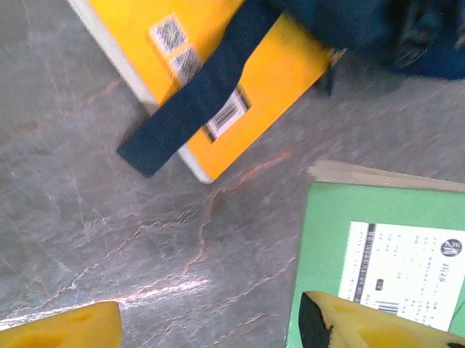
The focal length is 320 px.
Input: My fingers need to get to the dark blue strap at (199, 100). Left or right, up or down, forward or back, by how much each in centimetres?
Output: Left: 1 centimetre, up: 4 centimetres, forward: 10 centimetres.
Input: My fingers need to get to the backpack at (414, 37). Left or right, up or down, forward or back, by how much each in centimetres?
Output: Right: 13 centimetres, up: 7 centimetres, forward: 15 centimetres.
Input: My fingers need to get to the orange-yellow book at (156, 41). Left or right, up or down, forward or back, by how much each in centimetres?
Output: Left: 3 centimetres, up: 7 centimetres, forward: 11 centimetres.
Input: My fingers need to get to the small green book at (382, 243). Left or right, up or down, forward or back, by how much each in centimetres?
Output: Right: 6 centimetres, up: 1 centimetre, forward: 2 centimetres.
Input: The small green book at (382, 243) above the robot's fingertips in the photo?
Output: Yes.
